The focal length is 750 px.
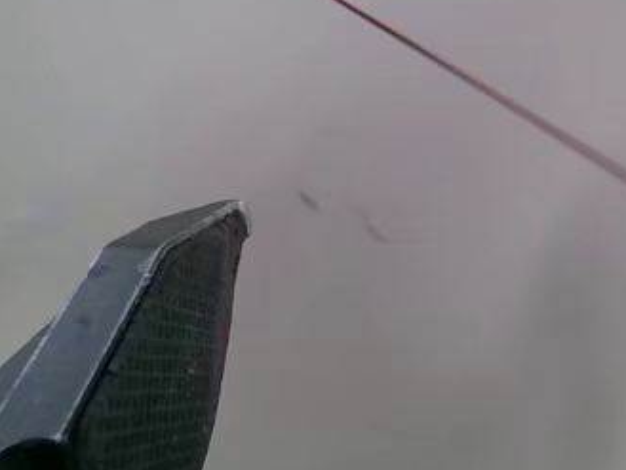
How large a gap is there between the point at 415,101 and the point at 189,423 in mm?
130

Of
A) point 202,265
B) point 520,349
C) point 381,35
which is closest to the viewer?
point 202,265

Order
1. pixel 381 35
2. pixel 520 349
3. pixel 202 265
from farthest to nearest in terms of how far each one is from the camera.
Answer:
1. pixel 381 35
2. pixel 520 349
3. pixel 202 265

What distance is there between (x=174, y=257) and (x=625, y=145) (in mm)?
149

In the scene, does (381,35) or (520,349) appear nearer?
(520,349)

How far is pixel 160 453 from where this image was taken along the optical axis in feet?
0.243

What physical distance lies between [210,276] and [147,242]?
11 millimetres

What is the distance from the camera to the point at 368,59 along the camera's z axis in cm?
19.9

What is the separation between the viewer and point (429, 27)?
206 millimetres

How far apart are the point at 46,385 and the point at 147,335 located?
0.011 meters

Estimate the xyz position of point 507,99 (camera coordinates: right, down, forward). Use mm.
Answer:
(52, -36, 196)

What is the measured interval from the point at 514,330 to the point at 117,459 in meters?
0.110

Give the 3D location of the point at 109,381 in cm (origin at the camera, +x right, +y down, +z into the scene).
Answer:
(-1.7, 1.2, 6.5)

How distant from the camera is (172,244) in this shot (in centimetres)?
8.0

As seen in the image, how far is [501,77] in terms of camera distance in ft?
0.653

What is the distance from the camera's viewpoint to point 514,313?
0.528 feet

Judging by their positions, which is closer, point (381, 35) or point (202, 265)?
point (202, 265)

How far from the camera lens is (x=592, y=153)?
7.42 inches

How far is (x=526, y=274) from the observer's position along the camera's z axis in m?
0.168

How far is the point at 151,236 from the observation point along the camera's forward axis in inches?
3.31

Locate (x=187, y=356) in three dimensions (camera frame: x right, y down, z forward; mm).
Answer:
(-13, 13, 81)

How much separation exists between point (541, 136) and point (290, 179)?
6.7 cm
